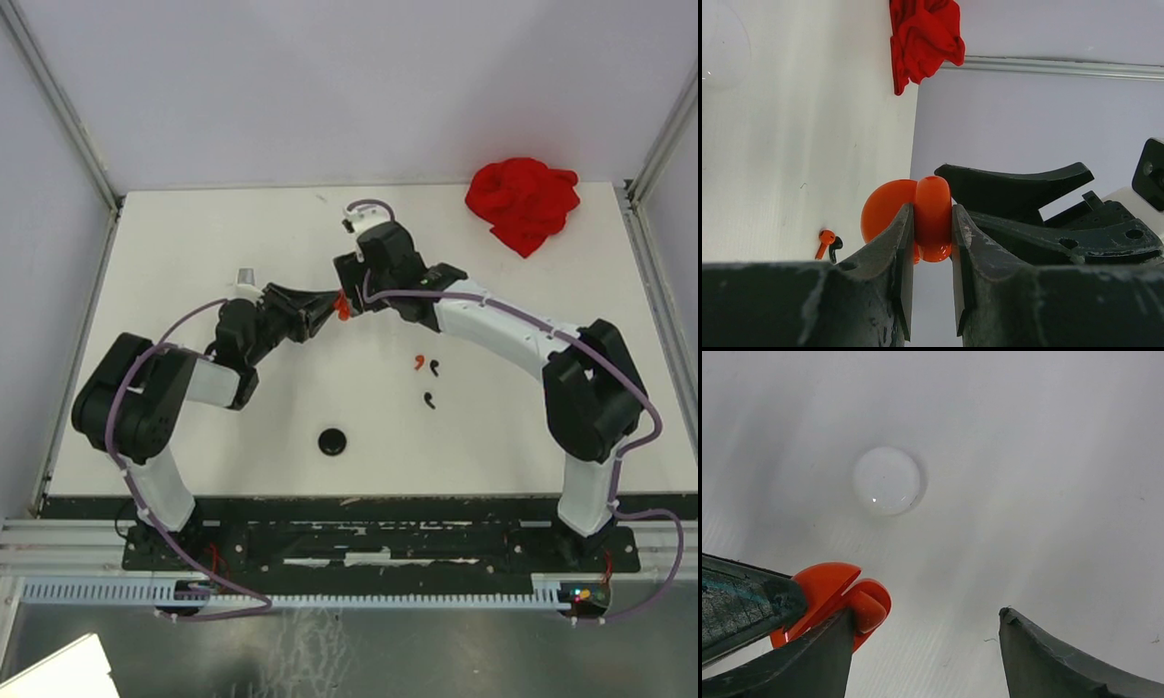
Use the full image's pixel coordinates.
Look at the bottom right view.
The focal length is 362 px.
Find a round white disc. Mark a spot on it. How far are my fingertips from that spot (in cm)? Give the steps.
Where the fingertips would meet: pixel (926, 615), depth ≈ 14.9 cm
Round white disc: pixel (887, 480), depth ≈ 25.7 cm
Ahead = object depth − fingertip depth = 25.7 − 14.9 = 10.8 cm
Right of the fingertips ≈ -2.9 cm
Down from the fingertips ≈ -8.3 cm
Straight-line distance = √(ahead² + right² + down²) = √(10.8² + (-2.9)² + (-8.3)²) = 13.9 cm
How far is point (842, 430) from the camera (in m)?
0.277
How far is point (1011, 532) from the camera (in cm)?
27.4
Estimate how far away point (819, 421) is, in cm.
27.7
